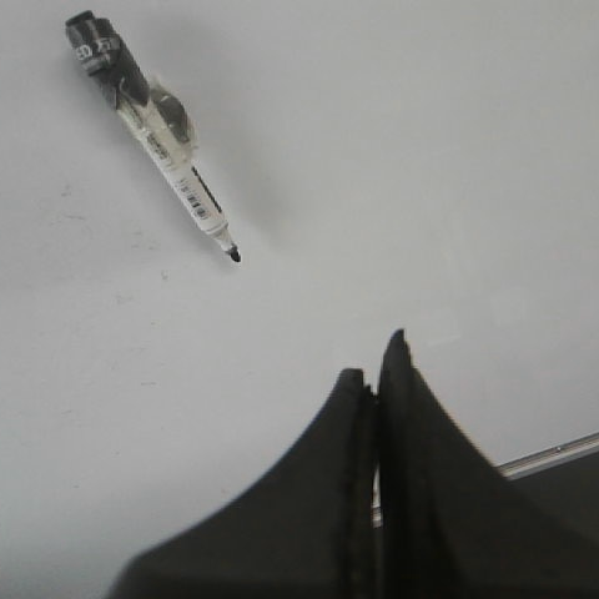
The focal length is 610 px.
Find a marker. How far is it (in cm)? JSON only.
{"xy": [151, 112], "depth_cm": 28.7}
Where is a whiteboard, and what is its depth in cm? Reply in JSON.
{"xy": [534, 186], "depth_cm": 38.1}
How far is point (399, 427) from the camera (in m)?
0.098
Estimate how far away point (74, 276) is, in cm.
33.1
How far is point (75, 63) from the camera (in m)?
0.292
